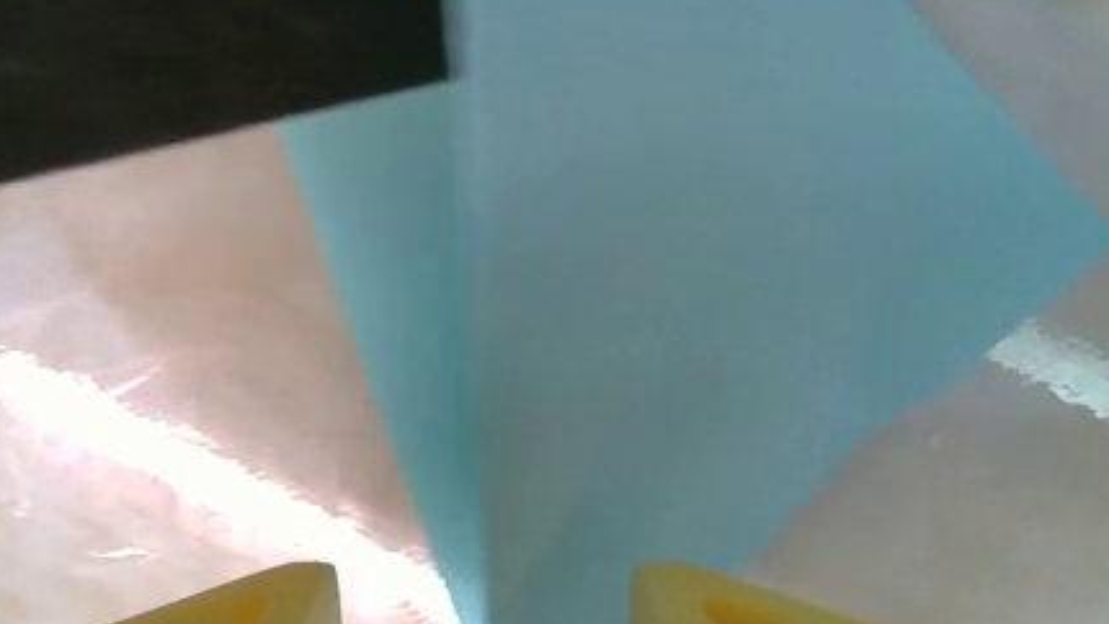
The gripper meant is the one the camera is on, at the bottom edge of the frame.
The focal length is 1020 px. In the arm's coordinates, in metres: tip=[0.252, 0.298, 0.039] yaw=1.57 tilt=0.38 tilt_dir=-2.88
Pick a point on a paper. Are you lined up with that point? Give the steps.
Paper: at (756, 223)
Where the gripper would land: (510, 502)
Gap right in the picture: about 0.027 m
Gap up in the picture: about 0.035 m
Picture right, in the arm's axes = (cos(yaw), sin(yaw)) = (cos(1.57), sin(1.57)) = (0.001, 1.000)
Picture up, in the arm's axes = (-sin(yaw), cos(yaw)) = (-1.000, 0.001)
Move = gap right * picture right + gap up * picture up = 0.027 * (0.001, 1.000) + 0.035 * (-1.000, 0.001) = (-0.035, 0.027) m
Target = tip + move = (0.252, 0.298) + (-0.035, 0.027) = (0.217, 0.325) m
Distance to move = sqrt((-0.035)^2 + 0.027^2) = 0.044 m
Lined up (within 0.02 m)? 0.044 >= 0.02, so no
